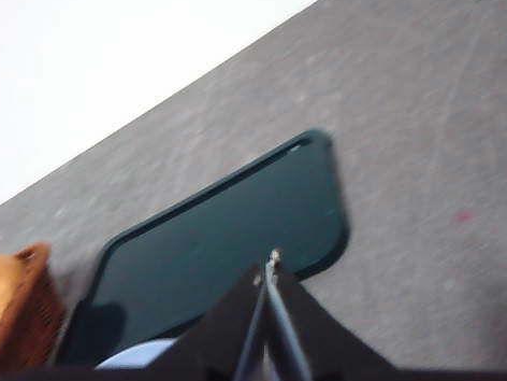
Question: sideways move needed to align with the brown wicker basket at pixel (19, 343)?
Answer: 7.7 in to the left

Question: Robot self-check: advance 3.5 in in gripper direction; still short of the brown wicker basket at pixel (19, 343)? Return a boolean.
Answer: true

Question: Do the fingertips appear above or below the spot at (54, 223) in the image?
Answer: below

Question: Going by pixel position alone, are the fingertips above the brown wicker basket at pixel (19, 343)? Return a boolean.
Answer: true

